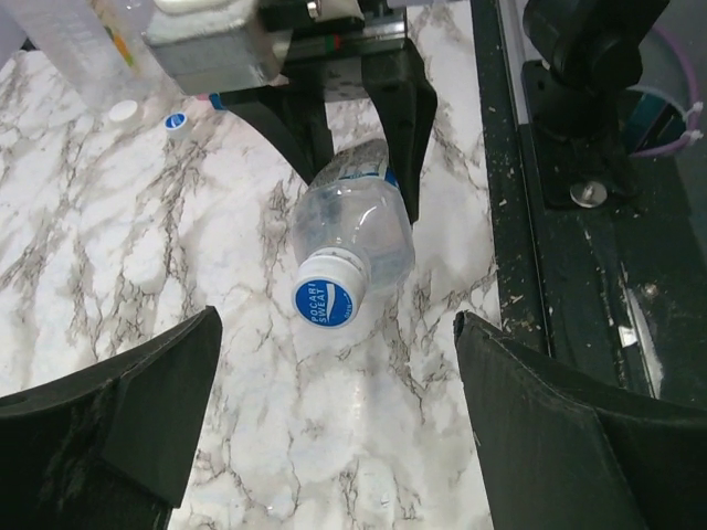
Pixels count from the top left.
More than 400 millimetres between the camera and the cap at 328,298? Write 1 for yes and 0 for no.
0
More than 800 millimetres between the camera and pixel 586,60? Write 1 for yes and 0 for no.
0
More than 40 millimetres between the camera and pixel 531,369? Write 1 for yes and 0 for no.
1
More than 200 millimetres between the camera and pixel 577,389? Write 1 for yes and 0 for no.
0
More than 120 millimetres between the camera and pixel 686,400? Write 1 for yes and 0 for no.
1
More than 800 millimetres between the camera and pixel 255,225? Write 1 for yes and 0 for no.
0
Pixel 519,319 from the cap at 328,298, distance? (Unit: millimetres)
229 millimetres
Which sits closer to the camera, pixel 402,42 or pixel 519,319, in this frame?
pixel 402,42
